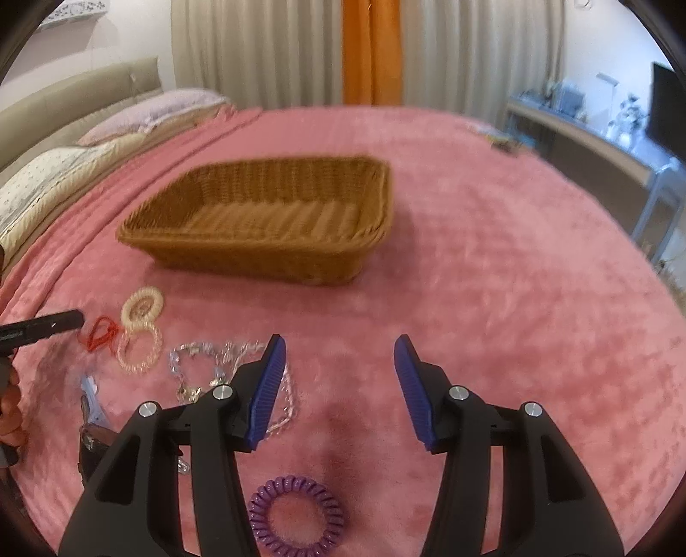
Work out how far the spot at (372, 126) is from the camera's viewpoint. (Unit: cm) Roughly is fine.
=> 72 centimetres.
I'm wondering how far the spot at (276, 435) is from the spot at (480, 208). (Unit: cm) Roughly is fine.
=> 36 centimetres.
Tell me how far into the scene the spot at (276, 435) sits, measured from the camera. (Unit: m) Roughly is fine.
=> 0.14 metres.
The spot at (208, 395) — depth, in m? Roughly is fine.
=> 0.07 metres.
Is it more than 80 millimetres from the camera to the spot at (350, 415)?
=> Yep.
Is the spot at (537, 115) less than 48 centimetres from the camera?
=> Nope.
